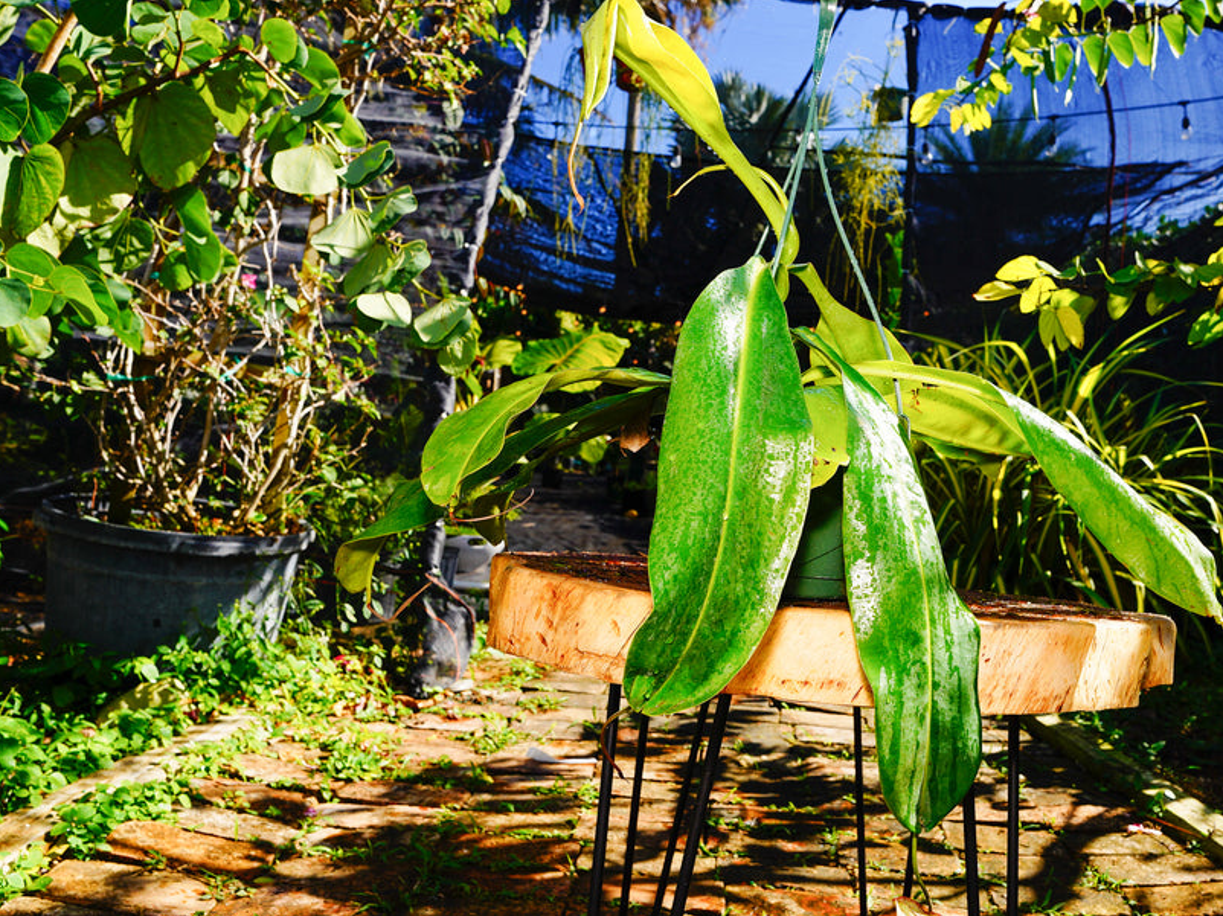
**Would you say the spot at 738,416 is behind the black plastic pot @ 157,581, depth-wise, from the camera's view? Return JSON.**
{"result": false}

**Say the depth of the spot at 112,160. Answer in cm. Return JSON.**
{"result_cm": 105}

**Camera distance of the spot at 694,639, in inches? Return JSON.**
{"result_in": 25}

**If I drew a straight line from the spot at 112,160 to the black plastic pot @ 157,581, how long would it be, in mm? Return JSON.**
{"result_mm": 1009}

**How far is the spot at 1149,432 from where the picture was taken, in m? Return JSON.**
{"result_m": 2.33}

